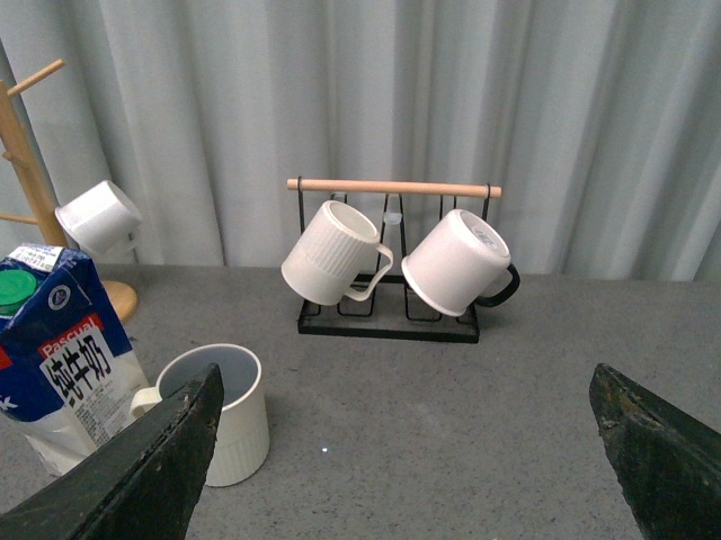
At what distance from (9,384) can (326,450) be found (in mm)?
251

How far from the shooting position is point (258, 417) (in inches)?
14.59

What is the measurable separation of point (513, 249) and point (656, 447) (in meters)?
0.664

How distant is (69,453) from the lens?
13.10 inches

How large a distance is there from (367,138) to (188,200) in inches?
10.79

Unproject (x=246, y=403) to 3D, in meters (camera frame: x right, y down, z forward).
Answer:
(-0.089, 0.099, 0.347)

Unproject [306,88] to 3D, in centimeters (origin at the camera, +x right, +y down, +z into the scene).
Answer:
(-7.0, -24.3, 57.8)

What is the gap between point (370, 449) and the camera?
41.8 cm

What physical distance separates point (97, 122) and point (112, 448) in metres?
0.679

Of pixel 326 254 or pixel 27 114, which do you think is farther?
pixel 27 114

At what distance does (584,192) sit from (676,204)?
0.437ft

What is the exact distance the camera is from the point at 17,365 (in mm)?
278

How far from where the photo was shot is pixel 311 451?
16.32 inches

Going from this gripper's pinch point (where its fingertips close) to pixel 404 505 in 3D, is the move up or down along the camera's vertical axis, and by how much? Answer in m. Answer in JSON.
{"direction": "down", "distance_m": 0.169}

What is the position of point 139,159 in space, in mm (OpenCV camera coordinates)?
(-303, -159, 609)

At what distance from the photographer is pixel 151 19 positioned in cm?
52.1

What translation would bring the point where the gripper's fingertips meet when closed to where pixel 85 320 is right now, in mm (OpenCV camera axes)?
(-205, 9, 218)

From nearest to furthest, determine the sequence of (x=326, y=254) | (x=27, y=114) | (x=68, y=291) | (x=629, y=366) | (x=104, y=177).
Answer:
(x=68, y=291), (x=326, y=254), (x=629, y=366), (x=27, y=114), (x=104, y=177)

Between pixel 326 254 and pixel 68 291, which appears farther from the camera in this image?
pixel 326 254

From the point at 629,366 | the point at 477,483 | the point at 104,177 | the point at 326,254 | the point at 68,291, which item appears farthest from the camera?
the point at 104,177

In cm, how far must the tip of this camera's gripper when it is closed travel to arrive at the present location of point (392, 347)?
45.0

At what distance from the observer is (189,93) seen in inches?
22.97

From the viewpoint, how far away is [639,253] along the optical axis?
0.692m

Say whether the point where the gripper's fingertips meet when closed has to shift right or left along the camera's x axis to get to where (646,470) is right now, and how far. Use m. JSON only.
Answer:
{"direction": "right", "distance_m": 0.045}

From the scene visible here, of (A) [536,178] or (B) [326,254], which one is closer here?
(B) [326,254]

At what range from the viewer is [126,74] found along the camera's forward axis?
548 mm

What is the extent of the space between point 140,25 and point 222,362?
41.5 cm
